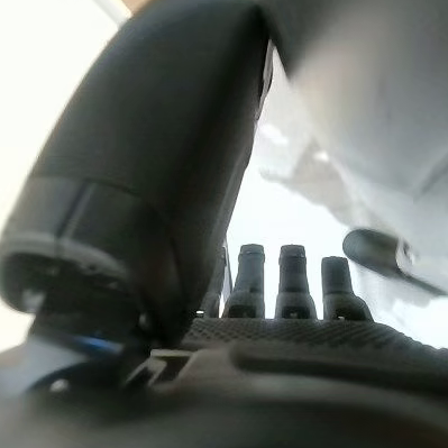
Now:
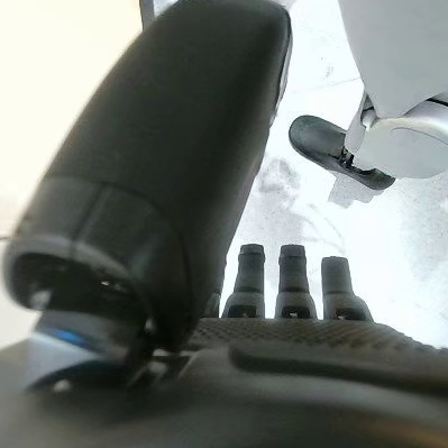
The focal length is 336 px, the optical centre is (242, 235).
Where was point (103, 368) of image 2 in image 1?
on the gripper
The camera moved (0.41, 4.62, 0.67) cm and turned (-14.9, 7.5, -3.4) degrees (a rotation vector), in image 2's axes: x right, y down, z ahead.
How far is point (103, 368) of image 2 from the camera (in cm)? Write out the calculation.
Same point in image 1: it moves with the camera, so can't triangulate
Estimated depth ≈ 5.6 cm
